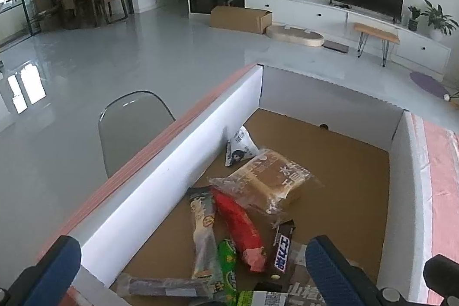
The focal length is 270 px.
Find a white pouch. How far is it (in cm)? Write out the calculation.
Pixel: (237, 146)
Opposite edges: (226, 154), (251, 139)
Size in the image = sqrt((251 - 226)^2 + (154 - 139)^2) = 29 px
Real size ≈ 4.6 cm
Distance from the camera = focal length * real size / size in the image = 270 * 4.6 / 29 = 42.8 cm
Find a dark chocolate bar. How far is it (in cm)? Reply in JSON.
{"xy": [283, 246], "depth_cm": 27.4}
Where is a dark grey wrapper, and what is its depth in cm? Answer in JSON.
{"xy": [162, 287], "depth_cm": 24.8}
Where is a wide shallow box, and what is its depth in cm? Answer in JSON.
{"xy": [170, 162], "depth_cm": 30.2}
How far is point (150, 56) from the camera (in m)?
2.184
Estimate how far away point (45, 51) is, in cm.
278.6
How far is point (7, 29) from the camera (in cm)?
337.4
